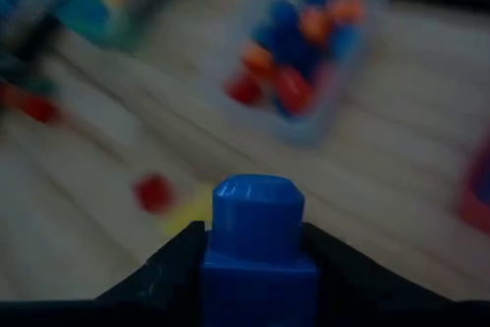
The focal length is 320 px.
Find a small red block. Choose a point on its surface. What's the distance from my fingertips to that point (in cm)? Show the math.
Where the fingertips would meet: at (255, 234), depth ≈ 10.9 cm
Small red block: at (153, 190), depth ≈ 34.3 cm
Forward = object depth - fingertip depth = 34.3 - 10.9 = 23.4 cm
Right of the fingertips ≈ -8.5 cm
Down from the fingertips ≈ -0.7 cm
Distance = √(forward² + right² + down²) = √(23.4² + (-8.5)² + (-0.7)²) = 24.9 cm
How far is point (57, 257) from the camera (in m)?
0.395
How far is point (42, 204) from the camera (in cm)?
43.9
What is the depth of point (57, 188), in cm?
43.8
